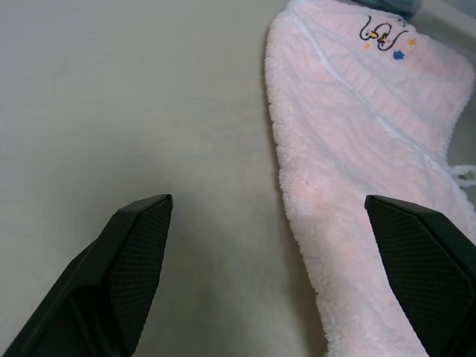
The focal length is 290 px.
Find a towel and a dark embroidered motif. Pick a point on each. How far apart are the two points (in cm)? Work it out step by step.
Towel: pixel (369, 96), depth ≈ 25.5 cm
Dark embroidered motif: pixel (381, 33), depth ≈ 32.3 cm
Offset in the image plane ≈ 10.1 cm
Depth offset = 32.3 - 25.5 = 6.8 cm
Total distance = sqrt(offset in the image plane^2 + depth offset^2) = sqrt(10.1^2 + 6.8^2) = 12.2 cm
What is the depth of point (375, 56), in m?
0.31
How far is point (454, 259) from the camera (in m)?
0.06
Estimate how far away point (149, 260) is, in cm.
8.0
